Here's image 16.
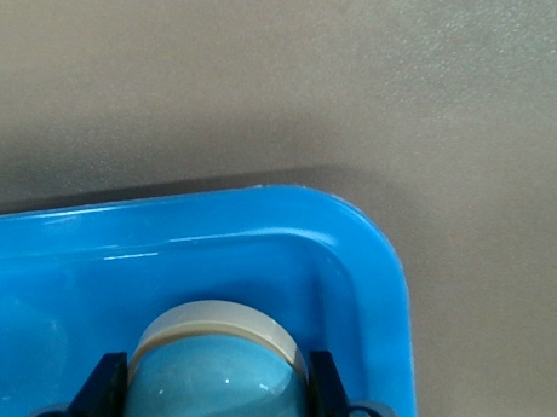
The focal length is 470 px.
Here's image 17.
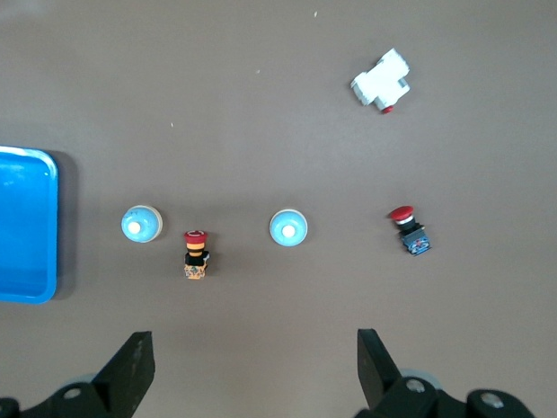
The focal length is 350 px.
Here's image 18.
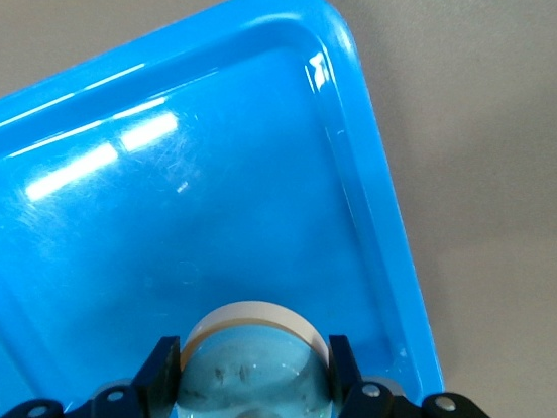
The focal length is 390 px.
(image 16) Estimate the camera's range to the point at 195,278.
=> The depth is 16.9cm.
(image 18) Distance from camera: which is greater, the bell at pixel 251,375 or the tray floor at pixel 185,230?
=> Looks like the tray floor.
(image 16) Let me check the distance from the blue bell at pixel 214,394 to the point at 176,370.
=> My estimate is 1.3cm.
